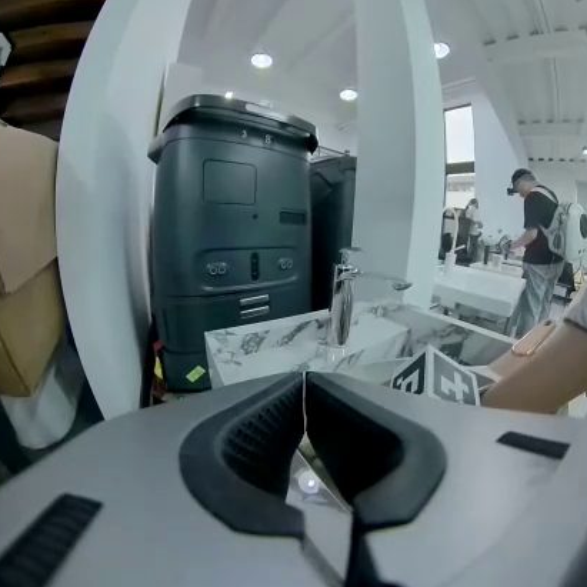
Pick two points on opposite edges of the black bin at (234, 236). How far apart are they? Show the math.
Actual span ≈ 54.7 cm
Edge pixels: (150, 244), (312, 244)
Span in pixels = 312 - 150 = 162 px
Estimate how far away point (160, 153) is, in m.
0.536
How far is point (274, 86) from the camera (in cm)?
367.2
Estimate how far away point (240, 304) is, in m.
0.668
